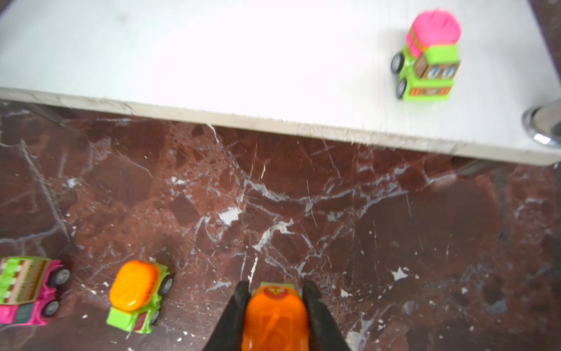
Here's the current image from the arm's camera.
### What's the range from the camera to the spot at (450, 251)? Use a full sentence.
Along the camera's viewing axis, the spot at (450, 251) is 6.8 inches out.

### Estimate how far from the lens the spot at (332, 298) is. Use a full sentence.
The spot at (332, 298) is at a depth of 6.5 inches.

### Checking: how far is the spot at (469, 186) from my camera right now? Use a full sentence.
The spot at (469, 186) sits 7.5 inches from the camera.

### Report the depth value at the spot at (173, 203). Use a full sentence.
The depth of the spot at (173, 203) is 7.8 inches.

